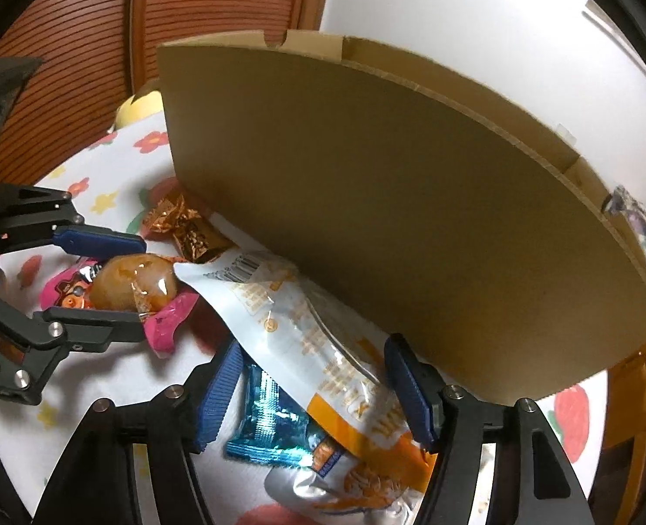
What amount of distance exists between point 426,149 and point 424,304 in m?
0.07

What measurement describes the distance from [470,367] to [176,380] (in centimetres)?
15.2

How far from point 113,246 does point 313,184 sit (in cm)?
11.6

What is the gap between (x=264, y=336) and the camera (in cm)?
10.9

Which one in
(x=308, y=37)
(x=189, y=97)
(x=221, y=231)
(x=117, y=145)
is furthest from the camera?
(x=117, y=145)

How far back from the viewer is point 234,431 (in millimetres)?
102

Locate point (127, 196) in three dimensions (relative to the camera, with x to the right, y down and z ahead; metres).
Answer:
(-0.168, -0.058, 0.182)

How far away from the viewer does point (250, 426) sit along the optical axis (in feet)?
0.32

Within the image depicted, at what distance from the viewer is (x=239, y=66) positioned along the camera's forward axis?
0.280 feet

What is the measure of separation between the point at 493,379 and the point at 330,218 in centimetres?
11.9

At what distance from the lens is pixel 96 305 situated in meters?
0.10

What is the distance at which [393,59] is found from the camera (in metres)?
0.23

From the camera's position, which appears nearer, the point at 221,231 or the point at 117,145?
the point at 221,231

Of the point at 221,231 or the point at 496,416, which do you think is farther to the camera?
the point at 221,231

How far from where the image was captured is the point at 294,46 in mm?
196

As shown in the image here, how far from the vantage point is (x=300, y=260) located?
15.3 centimetres

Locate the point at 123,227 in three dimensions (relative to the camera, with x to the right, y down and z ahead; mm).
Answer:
(-152, -28, 162)

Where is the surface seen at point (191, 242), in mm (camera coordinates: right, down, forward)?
(-82, -13, 153)

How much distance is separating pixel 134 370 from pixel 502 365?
0.19 m

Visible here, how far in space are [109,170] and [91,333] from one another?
215mm

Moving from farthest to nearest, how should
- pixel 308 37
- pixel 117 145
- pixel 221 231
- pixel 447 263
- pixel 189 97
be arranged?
1. pixel 117 145
2. pixel 308 37
3. pixel 221 231
4. pixel 189 97
5. pixel 447 263

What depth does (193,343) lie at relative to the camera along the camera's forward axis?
125 mm
